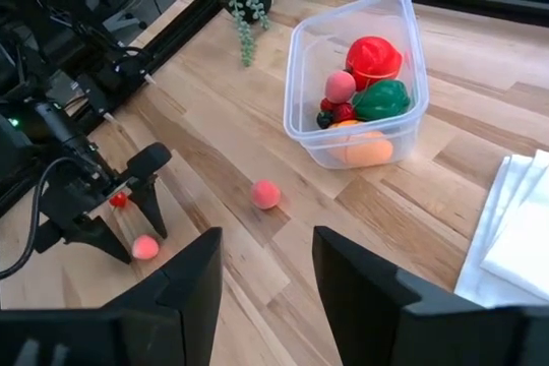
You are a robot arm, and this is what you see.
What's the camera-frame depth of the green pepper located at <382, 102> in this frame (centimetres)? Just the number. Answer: 32.4
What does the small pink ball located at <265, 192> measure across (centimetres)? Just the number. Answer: 3.0
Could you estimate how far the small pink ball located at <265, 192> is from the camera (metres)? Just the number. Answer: 0.363
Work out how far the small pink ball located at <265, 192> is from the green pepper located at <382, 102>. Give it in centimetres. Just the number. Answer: 14.8
